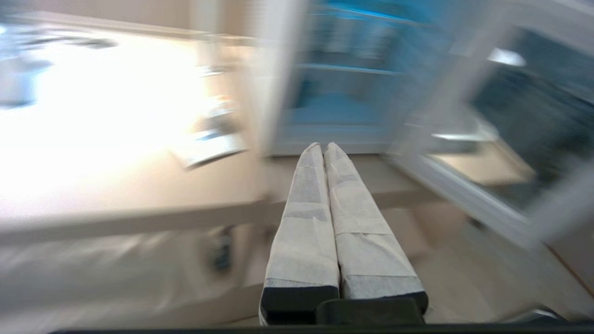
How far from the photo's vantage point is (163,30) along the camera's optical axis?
963 mm

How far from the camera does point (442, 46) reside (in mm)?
623

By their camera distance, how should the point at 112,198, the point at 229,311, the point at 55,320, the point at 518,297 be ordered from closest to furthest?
1. the point at 112,198
2. the point at 55,320
3. the point at 229,311
4. the point at 518,297

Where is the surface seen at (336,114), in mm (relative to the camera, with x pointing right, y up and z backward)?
(106, 153, -813)

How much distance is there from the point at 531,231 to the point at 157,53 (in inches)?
42.40

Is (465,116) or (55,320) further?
(55,320)

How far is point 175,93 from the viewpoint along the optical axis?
790 millimetres

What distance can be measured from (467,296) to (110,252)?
1705 mm

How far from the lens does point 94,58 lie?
807mm

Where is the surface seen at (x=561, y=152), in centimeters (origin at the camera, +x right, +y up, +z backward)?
(52.3, 3.9, -59.5)

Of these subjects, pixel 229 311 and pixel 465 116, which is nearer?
pixel 465 116

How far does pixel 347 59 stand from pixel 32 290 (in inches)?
39.36

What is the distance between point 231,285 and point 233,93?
599 mm

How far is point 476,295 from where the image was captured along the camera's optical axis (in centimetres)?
164.7

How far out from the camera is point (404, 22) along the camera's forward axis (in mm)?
695

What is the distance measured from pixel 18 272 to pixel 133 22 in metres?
0.76

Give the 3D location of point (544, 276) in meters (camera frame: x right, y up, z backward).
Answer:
(1.520, -0.640, -1.848)

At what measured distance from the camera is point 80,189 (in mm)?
540

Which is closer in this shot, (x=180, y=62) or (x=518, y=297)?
(x=180, y=62)

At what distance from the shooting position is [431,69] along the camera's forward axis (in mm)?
653

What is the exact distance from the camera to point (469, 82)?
59.6 centimetres

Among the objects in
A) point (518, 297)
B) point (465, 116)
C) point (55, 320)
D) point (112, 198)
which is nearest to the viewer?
point (112, 198)

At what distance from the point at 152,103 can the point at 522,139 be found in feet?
2.75
